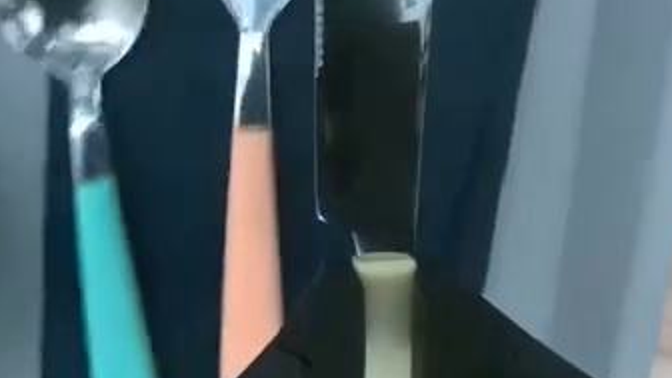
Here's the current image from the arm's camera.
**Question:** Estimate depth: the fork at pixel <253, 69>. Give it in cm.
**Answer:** 16.9 centimetres

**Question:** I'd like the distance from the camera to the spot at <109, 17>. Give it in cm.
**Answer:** 15.7 centimetres

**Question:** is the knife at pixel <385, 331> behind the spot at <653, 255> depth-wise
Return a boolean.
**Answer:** false

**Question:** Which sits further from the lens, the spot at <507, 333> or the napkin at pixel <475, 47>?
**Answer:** the napkin at pixel <475, 47>

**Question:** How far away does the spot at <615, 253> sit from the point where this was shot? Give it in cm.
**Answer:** 17.6 centimetres

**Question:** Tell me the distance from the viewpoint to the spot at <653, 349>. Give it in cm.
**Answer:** 18.0 centimetres

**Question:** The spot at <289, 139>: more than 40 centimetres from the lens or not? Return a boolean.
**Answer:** false

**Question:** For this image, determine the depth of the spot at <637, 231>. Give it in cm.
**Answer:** 17.0 centimetres

